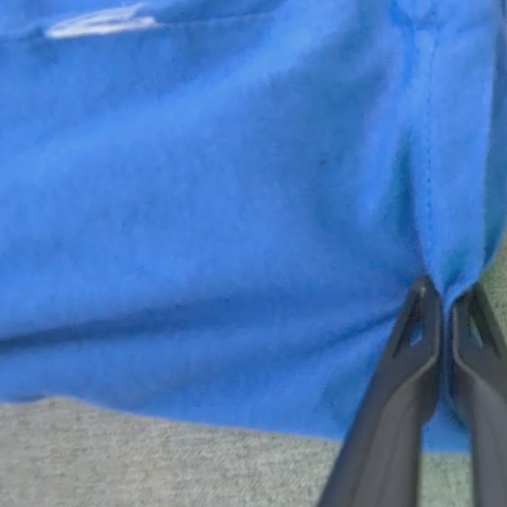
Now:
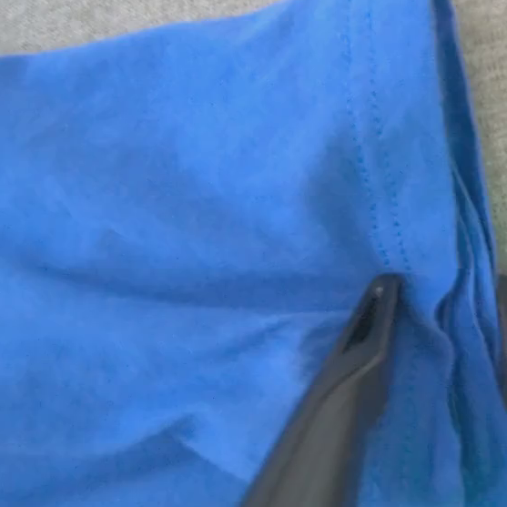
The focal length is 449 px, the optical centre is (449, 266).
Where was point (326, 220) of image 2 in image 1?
[379, 221]
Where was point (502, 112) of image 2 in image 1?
out of view
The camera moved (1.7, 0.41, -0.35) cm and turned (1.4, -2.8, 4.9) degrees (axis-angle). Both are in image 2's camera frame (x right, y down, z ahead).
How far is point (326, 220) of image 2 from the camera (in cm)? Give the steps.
In image 1: (379, 221)
Lens distortion: small
Without the rotation = (379, 221) rotated by (-1.4, 2.8, -4.9) degrees = (398, 237)
Parallax in x = 398 - 326 = 72 px
Pixels from centre = 398 - 449 = -51 px
Depth = (focal length * move right - pixels from centre * move ahead) / parallax = (449 * 1.7 - (-51) * (-0.35)) / 72 = (763.3 - 17.85) / 72 = 745.45 / 72 = 10.4 cm
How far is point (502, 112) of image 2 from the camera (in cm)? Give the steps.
In image 1: out of view, so can't triangulate
Depth by eye: about 10.0 cm
